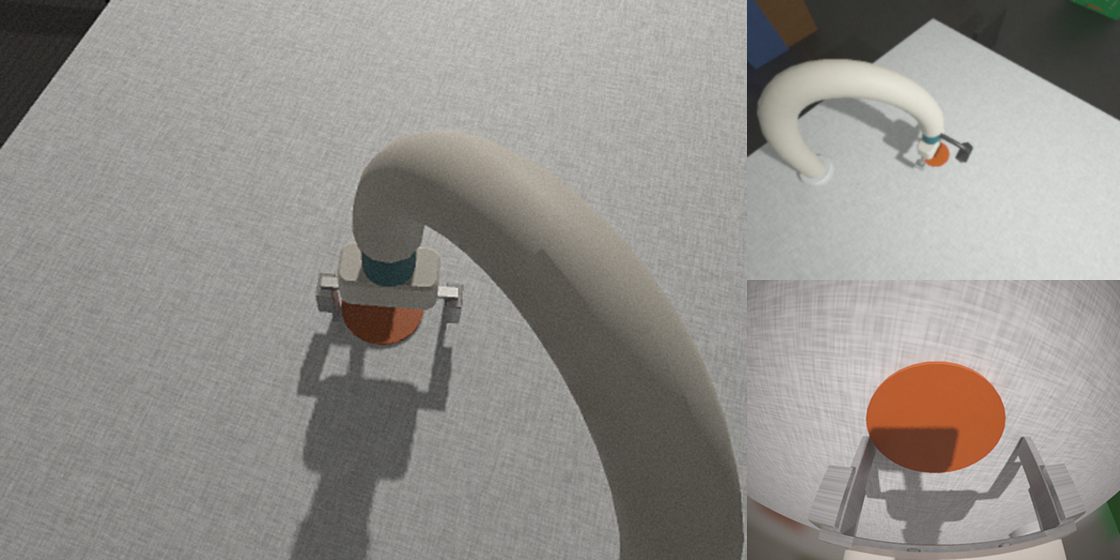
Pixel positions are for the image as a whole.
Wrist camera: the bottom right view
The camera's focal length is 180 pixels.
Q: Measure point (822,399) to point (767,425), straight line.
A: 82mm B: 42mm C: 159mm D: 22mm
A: A
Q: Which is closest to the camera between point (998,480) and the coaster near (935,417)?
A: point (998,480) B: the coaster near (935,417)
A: B
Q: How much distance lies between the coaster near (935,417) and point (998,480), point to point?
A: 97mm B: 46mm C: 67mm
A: A
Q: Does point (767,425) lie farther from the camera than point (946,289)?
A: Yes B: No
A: A
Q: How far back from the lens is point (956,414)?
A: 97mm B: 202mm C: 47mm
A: A
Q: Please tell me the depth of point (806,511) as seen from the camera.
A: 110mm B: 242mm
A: B
